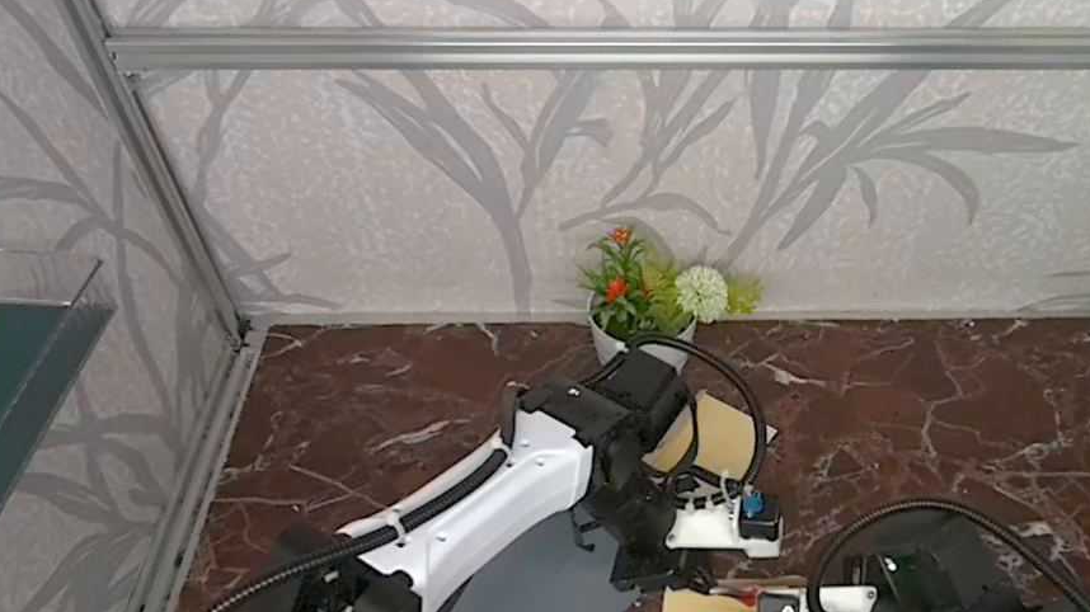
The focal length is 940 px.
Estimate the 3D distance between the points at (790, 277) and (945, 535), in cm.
67.3
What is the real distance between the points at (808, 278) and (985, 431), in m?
0.296
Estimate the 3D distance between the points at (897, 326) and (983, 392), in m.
0.140
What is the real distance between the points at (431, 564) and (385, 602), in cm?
3.9
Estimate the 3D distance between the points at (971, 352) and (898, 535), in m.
0.635
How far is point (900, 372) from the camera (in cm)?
117.8
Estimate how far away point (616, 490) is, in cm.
69.3
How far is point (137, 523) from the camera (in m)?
1.058
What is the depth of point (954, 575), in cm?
59.6
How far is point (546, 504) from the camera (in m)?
0.611
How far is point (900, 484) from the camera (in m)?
1.070
